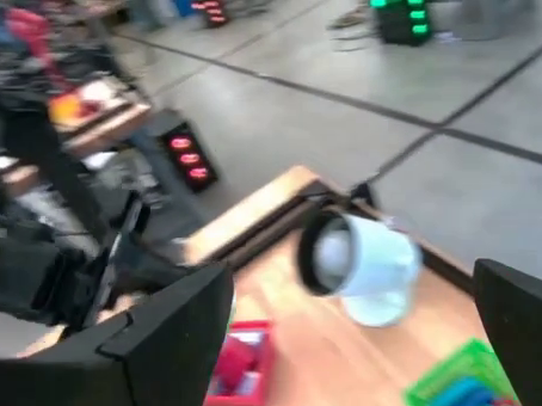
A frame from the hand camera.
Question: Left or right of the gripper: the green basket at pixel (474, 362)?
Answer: right

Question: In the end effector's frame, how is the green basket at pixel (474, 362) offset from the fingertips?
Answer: right: 16.8 cm; down: 26.7 cm; forward: 26.3 cm

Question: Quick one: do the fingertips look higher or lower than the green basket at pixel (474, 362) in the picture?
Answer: higher

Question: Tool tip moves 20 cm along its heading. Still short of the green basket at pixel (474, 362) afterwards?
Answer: yes

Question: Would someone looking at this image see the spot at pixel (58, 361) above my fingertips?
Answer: no

